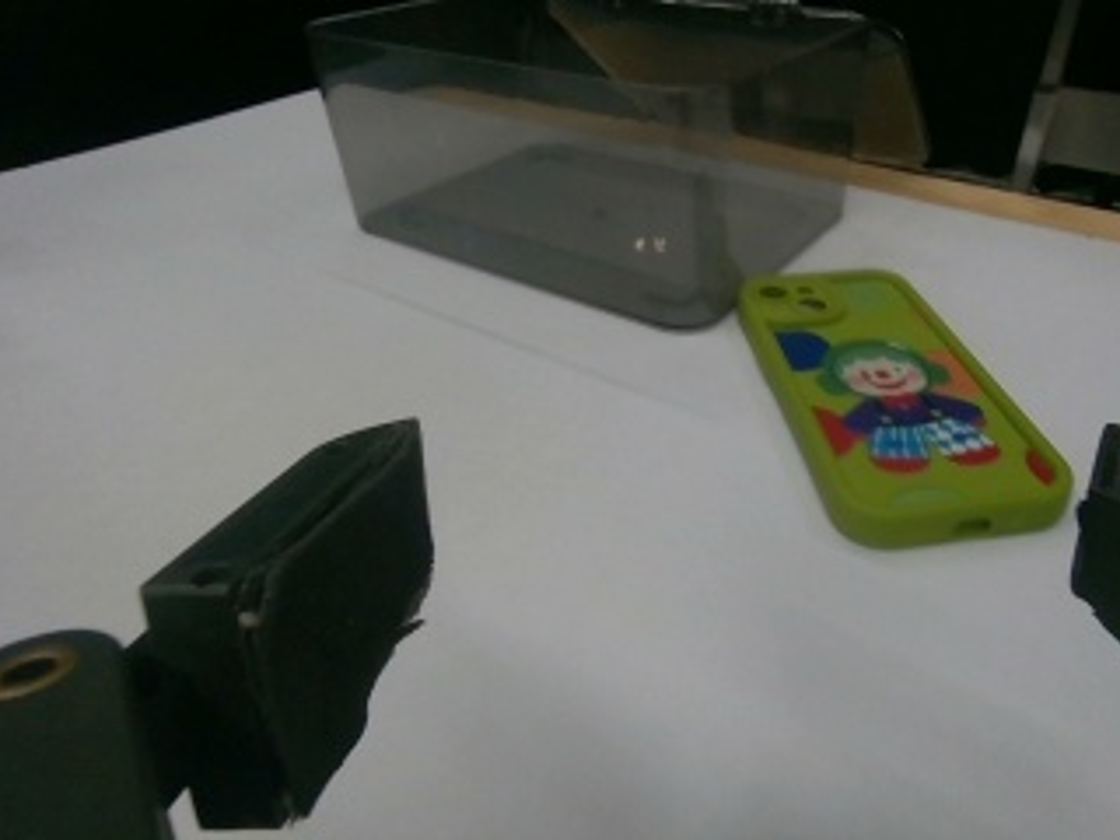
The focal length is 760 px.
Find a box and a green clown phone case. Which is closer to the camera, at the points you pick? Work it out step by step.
Box: pixel (589, 145), depth ≈ 28.9 cm
Green clown phone case: pixel (936, 463), depth ≈ 23.8 cm
Compare the depths: 23.8 < 28.9
Closer to the camera: green clown phone case
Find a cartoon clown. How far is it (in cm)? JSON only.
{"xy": [908, 421], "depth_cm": 25.4}
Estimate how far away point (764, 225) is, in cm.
32.8
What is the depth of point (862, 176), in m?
0.47
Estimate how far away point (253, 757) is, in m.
0.06
